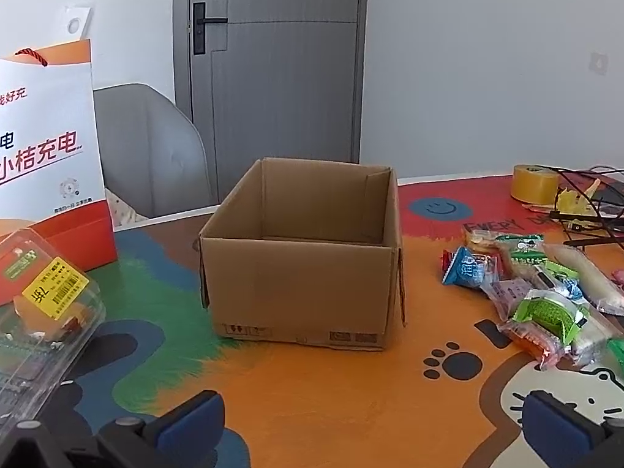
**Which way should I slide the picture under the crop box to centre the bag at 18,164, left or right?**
right

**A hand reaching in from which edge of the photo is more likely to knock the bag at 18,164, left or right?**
left

